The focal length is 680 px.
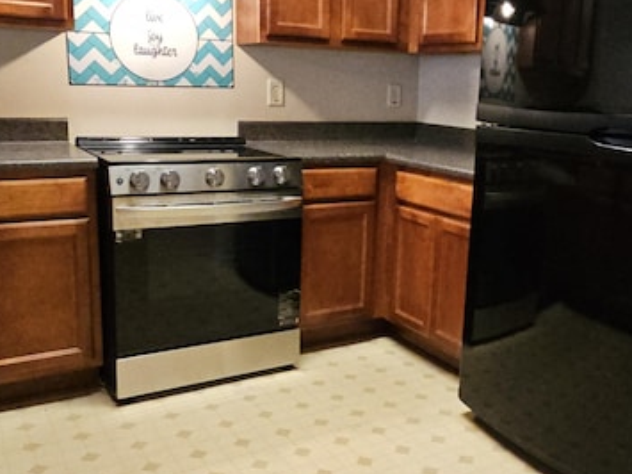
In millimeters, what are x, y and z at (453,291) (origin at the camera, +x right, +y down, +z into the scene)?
(540, 213, 2636)

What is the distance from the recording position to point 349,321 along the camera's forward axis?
10.3 ft

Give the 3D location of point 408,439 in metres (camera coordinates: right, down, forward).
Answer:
(0.32, 0.68, 2.30)

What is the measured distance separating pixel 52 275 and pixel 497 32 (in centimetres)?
170

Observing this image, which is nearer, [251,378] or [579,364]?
[579,364]

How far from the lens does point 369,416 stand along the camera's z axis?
8.06ft

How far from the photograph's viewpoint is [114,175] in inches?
93.8

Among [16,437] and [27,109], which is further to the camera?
[27,109]

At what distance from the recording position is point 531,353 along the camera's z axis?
6.72 ft

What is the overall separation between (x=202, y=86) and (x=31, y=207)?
101 cm

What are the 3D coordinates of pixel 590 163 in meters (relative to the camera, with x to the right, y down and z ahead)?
(0.73, -0.20, 1.76)

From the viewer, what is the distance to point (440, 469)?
212cm

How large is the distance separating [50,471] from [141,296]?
0.63m

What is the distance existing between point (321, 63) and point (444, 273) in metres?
1.26

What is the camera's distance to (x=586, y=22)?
5.66 ft

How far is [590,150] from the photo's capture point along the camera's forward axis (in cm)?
175

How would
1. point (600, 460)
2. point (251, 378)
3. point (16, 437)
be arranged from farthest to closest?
point (251, 378), point (16, 437), point (600, 460)

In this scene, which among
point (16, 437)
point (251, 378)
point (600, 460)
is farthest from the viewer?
point (251, 378)

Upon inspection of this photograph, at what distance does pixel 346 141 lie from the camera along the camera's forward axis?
3.35m

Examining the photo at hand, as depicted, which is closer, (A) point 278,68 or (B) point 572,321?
(B) point 572,321

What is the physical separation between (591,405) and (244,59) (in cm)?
212

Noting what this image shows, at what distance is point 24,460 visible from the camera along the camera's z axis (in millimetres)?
2209

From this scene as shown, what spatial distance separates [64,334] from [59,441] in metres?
0.38
